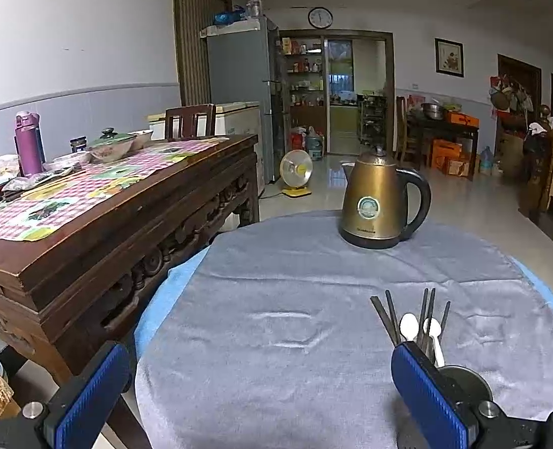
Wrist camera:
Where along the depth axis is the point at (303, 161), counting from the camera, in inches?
roughly 111.0 inches
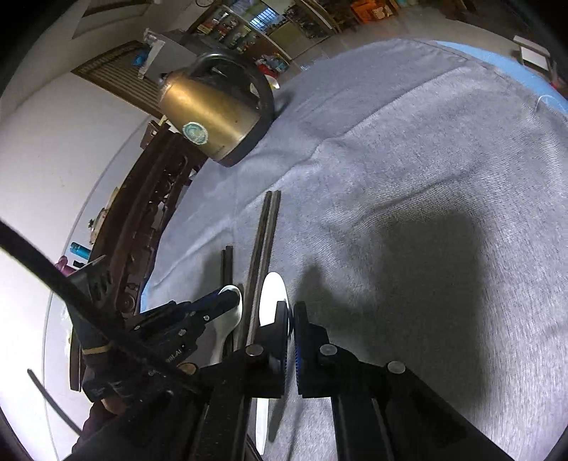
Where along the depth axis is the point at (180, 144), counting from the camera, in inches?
roughly 29.5 inches
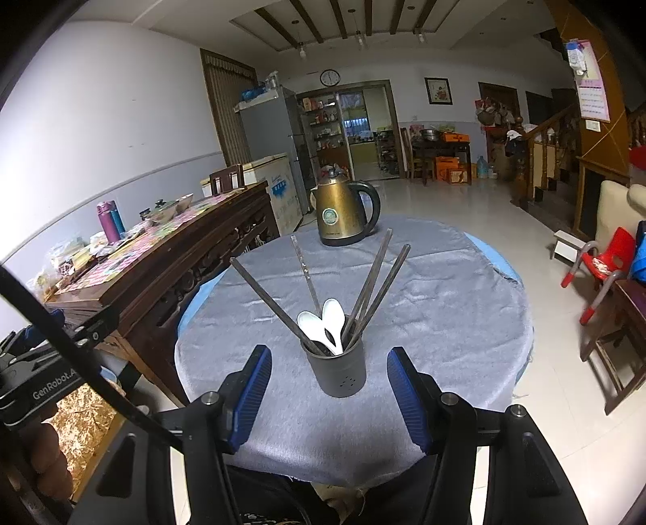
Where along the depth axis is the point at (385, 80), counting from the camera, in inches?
roughly 131.7 inches
